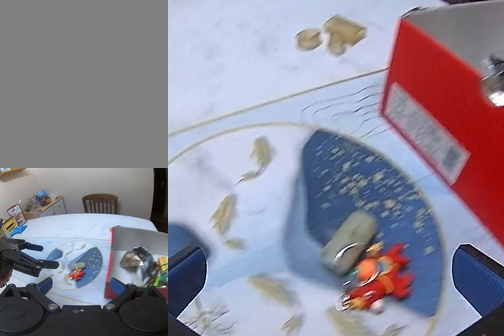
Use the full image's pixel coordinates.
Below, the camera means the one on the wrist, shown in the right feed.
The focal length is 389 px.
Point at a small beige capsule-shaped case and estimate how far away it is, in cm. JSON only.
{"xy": [348, 239], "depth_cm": 26.8}
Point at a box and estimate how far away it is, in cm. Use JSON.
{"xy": [489, 163], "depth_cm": 27.8}
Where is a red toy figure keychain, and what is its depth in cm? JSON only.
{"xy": [378, 280], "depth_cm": 25.2}
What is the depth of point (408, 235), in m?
0.29
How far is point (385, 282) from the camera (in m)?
0.25
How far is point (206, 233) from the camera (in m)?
0.28
